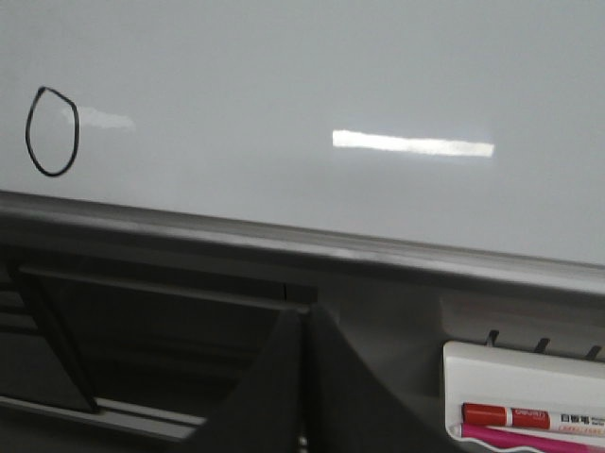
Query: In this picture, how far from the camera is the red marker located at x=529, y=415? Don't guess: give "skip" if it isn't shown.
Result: From where the picture was taken, the red marker located at x=529, y=415 is about 36.1 centimetres away.
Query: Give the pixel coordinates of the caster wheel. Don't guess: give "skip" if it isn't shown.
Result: skip
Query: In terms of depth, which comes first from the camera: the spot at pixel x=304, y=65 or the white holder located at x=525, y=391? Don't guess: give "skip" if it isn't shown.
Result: The spot at pixel x=304, y=65 and the white holder located at x=525, y=391 differ in depth, and the closer of them is the spot at pixel x=304, y=65.
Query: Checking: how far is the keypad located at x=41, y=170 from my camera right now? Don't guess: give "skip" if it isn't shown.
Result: skip
